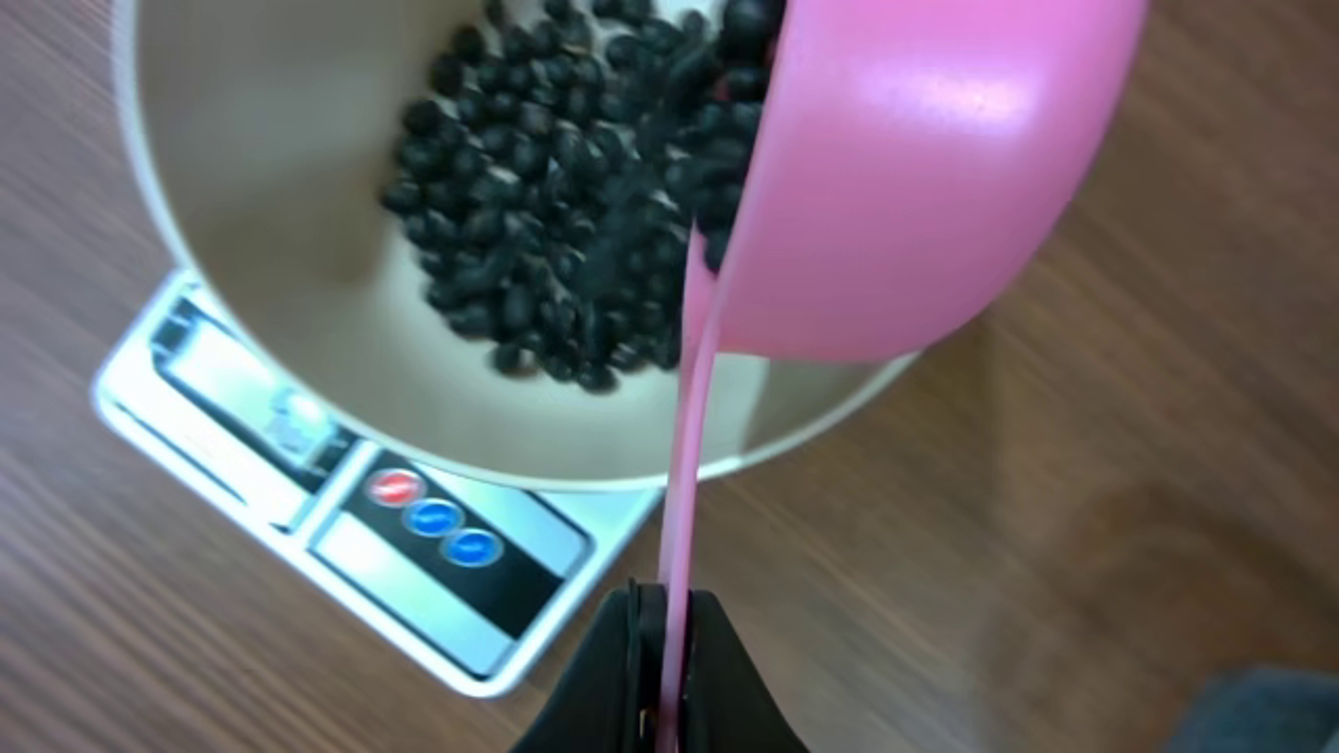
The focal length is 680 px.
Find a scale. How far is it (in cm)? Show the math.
Pixel: (463, 561)
Endpoints: (156, 296), (577, 605)
Apparent size = √((577 − 156)² + (605 − 296)²) = 522 px
Physical size ≈ 15.3 cm
Depth = focal length × physical size ÷ apparent size = 680 × 15.3 ÷ 522 = 19.9 cm
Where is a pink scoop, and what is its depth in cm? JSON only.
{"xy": [942, 101], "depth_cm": 6.3}
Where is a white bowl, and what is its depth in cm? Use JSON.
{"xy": [266, 84], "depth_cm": 14.8}
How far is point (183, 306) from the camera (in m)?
0.20
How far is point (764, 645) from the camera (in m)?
0.22
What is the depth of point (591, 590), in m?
0.22
